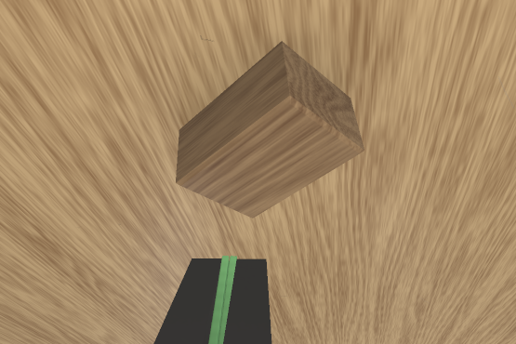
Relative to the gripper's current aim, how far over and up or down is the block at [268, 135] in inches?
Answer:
Before approaching the block at [268, 135], the arm must first move 0.3 inches to the right and 0.7 inches up.
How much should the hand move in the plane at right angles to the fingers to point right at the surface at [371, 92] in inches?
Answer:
Centering the claw on the surface at [371, 92] means moving it 1.6 inches to the right and 0.7 inches up.
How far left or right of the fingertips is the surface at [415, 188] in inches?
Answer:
Seen from the wrist camera, the surface at [415, 188] is offset from the fingertips by 2.8 inches to the right.
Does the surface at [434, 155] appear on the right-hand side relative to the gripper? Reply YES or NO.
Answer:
YES
